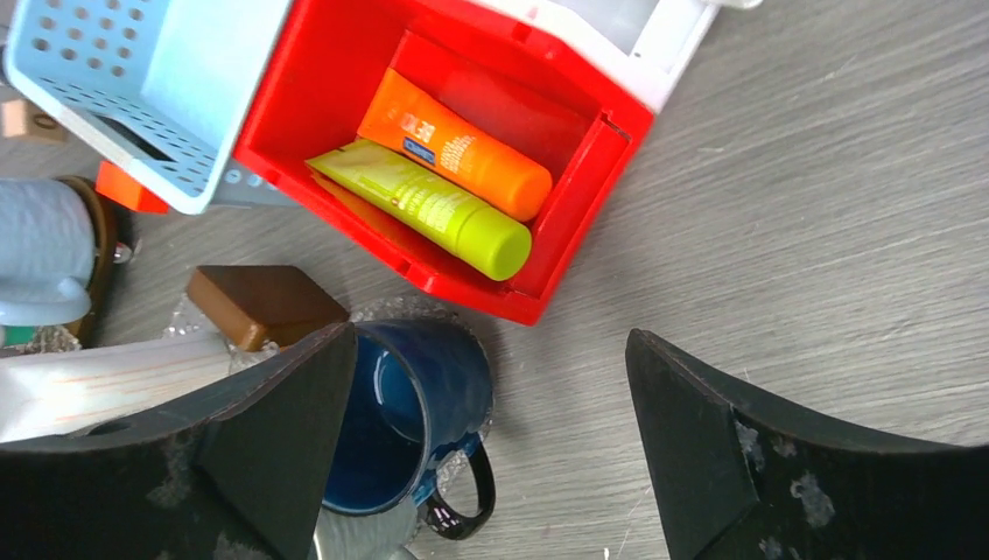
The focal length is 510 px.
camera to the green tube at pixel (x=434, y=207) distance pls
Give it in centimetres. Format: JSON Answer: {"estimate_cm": 24.2}
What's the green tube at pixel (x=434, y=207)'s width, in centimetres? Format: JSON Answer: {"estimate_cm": 2.9}
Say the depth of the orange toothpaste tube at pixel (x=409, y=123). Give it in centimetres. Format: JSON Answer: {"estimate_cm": 28.4}
